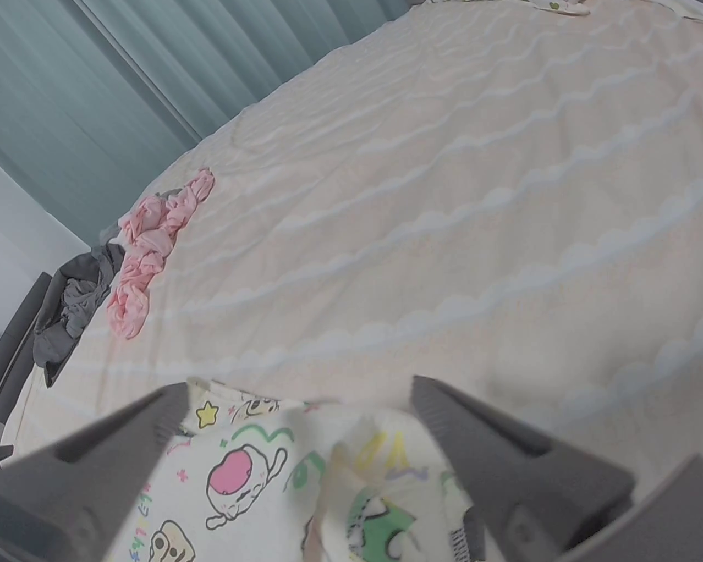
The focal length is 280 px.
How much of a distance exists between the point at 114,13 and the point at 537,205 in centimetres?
181.7

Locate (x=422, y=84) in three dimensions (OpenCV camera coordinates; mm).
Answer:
(117, -282, 363)

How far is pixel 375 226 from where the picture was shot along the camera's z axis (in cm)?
25.4

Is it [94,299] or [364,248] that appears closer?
[364,248]

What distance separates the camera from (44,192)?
1.315m

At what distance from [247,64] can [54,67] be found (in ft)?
3.935

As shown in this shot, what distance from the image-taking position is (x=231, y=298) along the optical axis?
288 millimetres

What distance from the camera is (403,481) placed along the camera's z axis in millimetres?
127

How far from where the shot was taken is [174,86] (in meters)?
1.065

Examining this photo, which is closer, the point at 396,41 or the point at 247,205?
the point at 247,205

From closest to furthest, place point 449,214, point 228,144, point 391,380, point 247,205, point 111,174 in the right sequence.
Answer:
point 391,380
point 449,214
point 247,205
point 228,144
point 111,174

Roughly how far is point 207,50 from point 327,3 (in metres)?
0.619

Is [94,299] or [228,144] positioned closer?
[94,299]

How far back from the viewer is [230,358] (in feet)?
0.801

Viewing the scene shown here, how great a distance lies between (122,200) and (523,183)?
220.1cm

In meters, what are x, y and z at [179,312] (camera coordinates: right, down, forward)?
(-0.214, 0.045, 0.318)

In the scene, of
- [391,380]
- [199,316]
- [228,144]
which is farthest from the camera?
[228,144]

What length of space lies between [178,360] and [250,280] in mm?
121

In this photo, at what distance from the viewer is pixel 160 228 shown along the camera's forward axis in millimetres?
494

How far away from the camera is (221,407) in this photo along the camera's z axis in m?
0.212

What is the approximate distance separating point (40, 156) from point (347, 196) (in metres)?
2.374

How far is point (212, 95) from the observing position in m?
1.150

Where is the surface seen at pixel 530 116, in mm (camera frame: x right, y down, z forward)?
(183, -151, 234)
